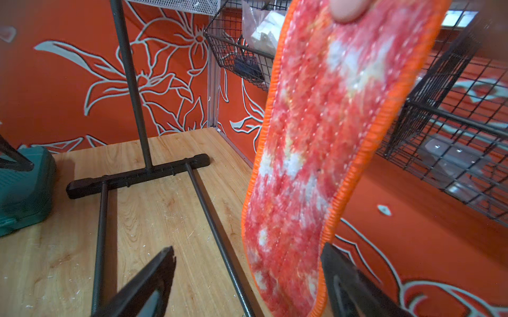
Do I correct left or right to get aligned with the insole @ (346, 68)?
Looks like right.
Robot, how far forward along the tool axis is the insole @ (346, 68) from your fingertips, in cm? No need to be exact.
Close to 5 centimeters.
